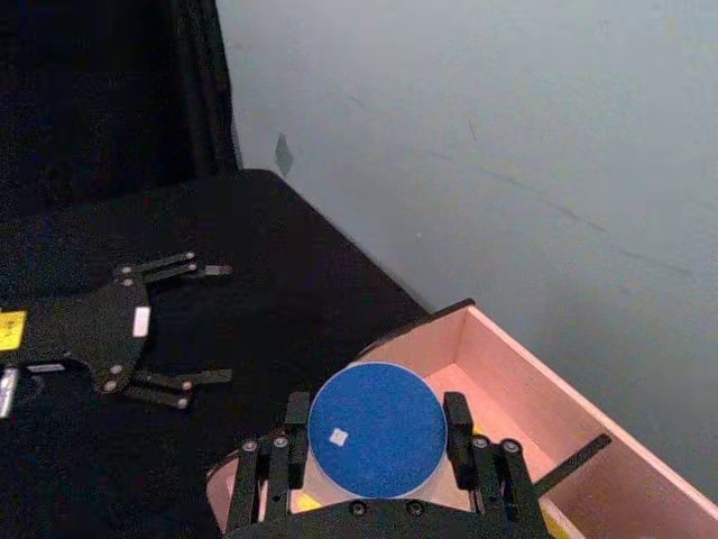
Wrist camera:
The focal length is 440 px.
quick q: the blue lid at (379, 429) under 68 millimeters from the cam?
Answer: no
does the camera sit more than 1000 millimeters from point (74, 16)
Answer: no
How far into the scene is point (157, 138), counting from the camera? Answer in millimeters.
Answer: 799 millimeters
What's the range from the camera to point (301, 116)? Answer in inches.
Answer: 24 inches
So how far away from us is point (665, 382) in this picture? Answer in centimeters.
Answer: 29 centimeters
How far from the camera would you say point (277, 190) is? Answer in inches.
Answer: 28 inches
